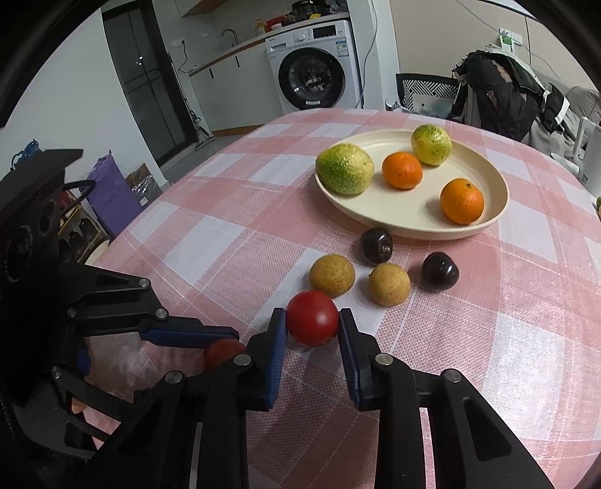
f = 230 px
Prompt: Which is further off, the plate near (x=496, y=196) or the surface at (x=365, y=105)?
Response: the surface at (x=365, y=105)

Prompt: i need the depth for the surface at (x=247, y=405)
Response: 6.4 centimetres

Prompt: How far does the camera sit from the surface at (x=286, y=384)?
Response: 12.7 centimetres

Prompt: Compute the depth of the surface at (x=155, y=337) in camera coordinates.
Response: 9.6 centimetres

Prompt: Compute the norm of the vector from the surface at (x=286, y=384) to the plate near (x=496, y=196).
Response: 25.7 centimetres

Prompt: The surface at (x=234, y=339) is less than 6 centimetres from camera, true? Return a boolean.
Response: false

